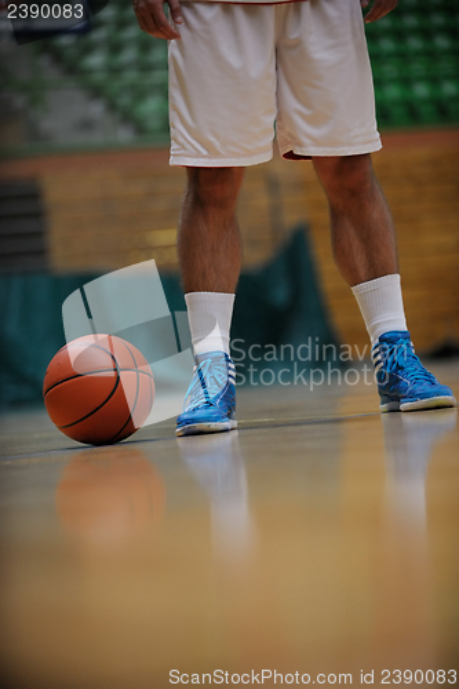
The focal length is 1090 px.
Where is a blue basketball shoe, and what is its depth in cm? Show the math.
Position in the image: (405, 376)
Edge pixels: (378, 341), (430, 408)
Size in pixels = √((430 - 378)² + (408 - 341)²) = 85 px
True size ≈ 19.3 cm
Depth = focal length × true size / size in pixels = 1090 × 19.3 / 85 = 247.5 cm
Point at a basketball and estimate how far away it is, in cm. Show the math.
Position in the image: (98, 389)
Edge pixels: (44, 404), (152, 375)
Size in pixels = √((152 - 44)² + (404 - 375)²) = 112 px
True size ≈ 23.9 cm
Depth = focal length × true size / size in pixels = 1090 × 23.9 / 112 = 232.6 cm
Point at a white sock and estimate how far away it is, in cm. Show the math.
Position in the image: (381, 305)
Edge pixels: (378, 277), (385, 331)
Size in pixels = √((385 - 378)² + (331 - 277)²) = 54 px
True size ≈ 12.9 cm
Depth = focal length × true size / size in pixels = 1090 × 12.9 / 54 = 260.4 cm
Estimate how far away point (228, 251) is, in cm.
261.5
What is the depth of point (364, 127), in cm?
254.7
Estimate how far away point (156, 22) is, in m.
2.43
